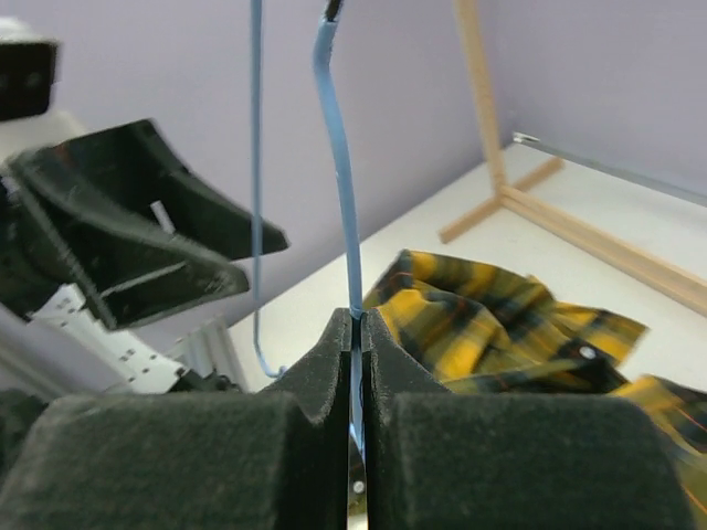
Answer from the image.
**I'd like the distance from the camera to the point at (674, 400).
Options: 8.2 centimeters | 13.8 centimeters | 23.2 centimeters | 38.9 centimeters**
38.9 centimeters

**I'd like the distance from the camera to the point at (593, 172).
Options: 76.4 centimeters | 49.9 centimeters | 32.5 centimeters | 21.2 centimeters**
76.4 centimeters

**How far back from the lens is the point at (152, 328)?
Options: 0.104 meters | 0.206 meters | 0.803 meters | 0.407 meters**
0.803 meters

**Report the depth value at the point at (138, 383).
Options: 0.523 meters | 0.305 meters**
0.523 meters

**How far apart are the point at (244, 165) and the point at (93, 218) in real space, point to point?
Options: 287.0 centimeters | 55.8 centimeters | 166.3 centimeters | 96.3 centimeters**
55.8 centimeters

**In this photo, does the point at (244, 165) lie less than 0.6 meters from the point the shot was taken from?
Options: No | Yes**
No

